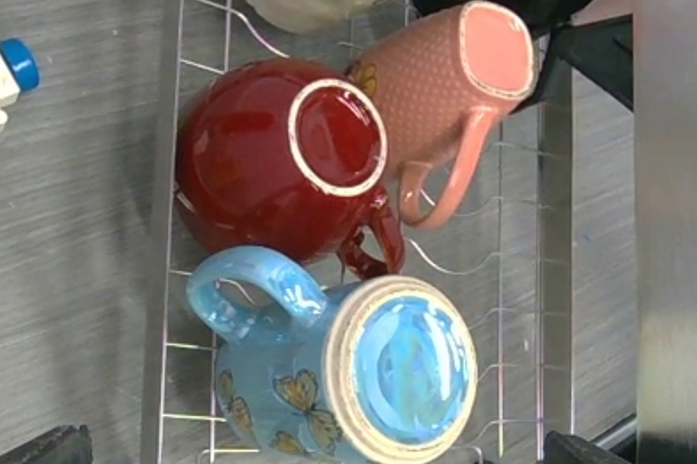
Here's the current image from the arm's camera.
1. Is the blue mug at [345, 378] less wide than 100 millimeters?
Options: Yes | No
Yes
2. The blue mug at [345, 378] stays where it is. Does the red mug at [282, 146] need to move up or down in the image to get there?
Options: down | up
down
